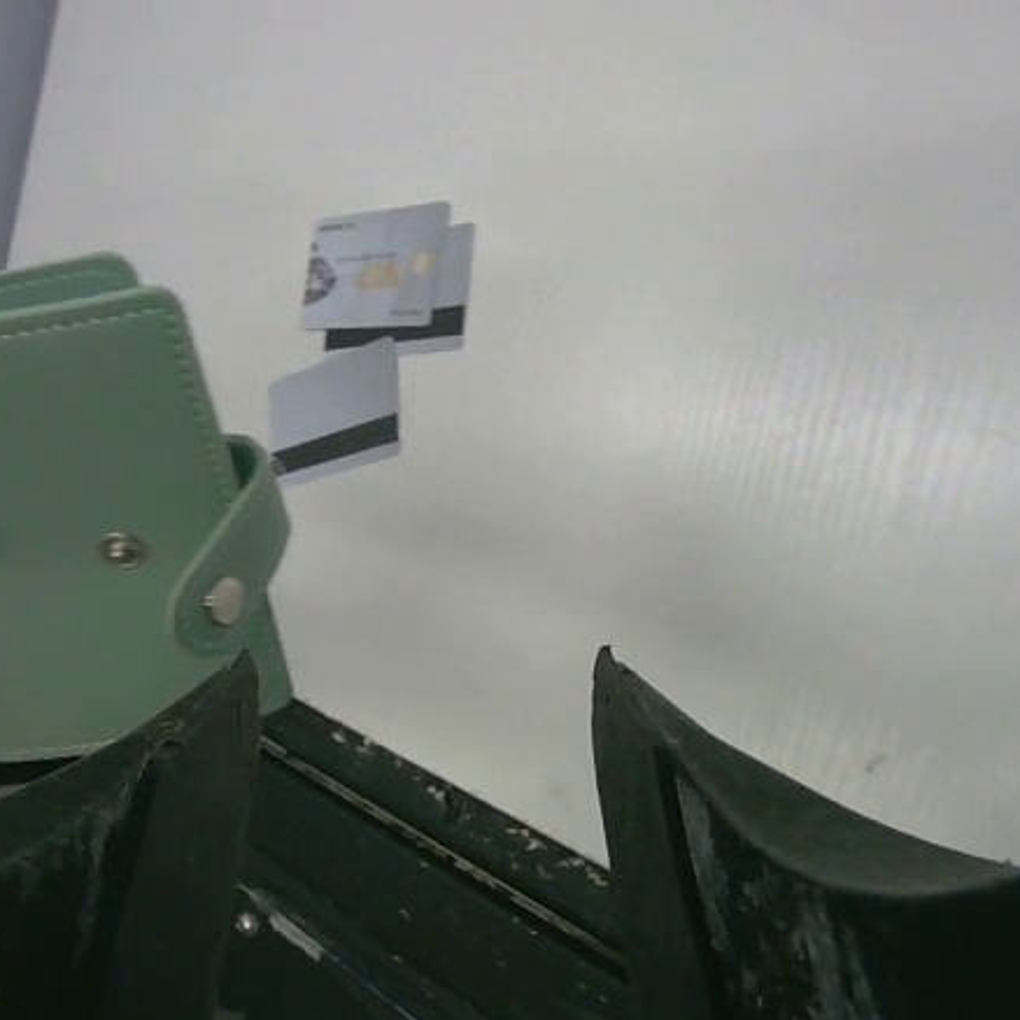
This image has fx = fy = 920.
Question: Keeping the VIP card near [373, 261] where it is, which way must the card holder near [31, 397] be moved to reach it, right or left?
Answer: right

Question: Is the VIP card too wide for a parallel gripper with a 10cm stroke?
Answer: nope

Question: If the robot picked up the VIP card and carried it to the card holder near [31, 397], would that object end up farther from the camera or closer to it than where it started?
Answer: closer

